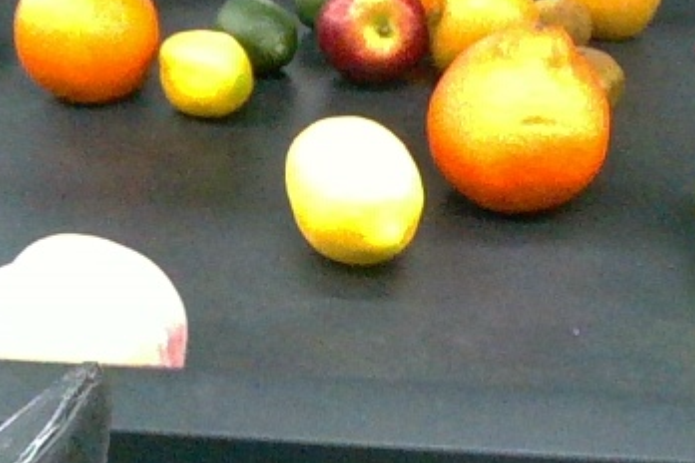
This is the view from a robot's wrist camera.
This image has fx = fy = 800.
Q: The lemon's position minus the fingertip position, in camera axes x right, y down, z forward, units of mm: what is it?
A: (-12, -36, 267)
